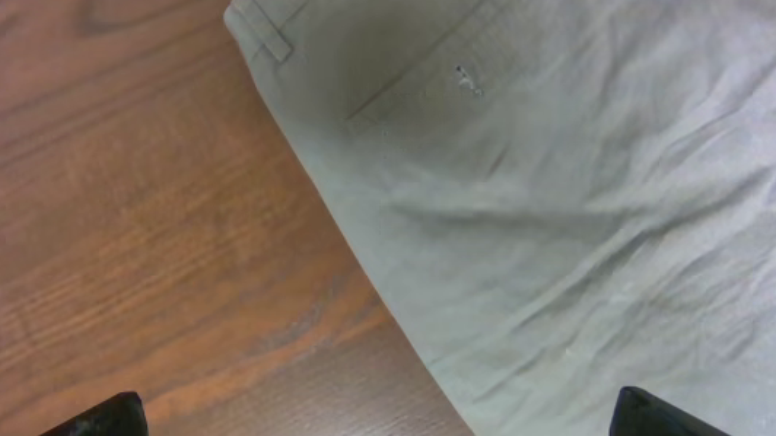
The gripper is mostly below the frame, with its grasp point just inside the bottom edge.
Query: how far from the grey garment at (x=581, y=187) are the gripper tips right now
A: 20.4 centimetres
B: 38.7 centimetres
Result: A
